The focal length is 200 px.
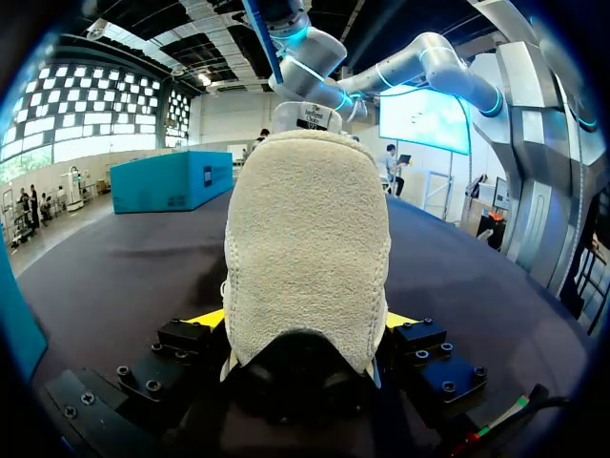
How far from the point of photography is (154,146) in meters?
4.363

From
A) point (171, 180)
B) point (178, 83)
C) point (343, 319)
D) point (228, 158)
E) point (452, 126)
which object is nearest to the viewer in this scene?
point (343, 319)

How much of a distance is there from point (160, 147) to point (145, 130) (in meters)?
0.784

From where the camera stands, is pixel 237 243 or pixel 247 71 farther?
pixel 247 71

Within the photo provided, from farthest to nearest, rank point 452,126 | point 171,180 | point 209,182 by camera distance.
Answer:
1. point 452,126
2. point 209,182
3. point 171,180

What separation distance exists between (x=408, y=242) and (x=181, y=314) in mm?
323

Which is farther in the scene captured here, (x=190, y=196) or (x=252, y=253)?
(x=190, y=196)

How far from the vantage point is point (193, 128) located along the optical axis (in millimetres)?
5558

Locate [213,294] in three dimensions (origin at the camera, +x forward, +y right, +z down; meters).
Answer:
(0.163, -0.082, 0.055)

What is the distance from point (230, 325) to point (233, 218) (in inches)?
1.71

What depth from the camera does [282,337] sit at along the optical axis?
6.4 centimetres

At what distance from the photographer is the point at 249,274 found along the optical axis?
0.071 meters

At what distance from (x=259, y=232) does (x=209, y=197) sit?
20.34 inches

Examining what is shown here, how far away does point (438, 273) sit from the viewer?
8.20 inches

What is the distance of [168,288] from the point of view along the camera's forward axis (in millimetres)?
160

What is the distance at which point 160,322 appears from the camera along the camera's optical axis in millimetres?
119

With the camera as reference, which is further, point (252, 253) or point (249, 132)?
point (249, 132)

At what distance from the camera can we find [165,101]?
152.44 inches

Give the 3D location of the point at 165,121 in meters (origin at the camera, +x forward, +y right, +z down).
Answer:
(4.240, -4.095, -3.317)

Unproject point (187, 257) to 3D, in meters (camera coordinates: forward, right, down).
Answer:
(0.220, -0.145, 0.029)

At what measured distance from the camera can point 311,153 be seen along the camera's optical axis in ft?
0.222

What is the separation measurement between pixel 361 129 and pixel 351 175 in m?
5.811

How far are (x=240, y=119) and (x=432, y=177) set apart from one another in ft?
19.232
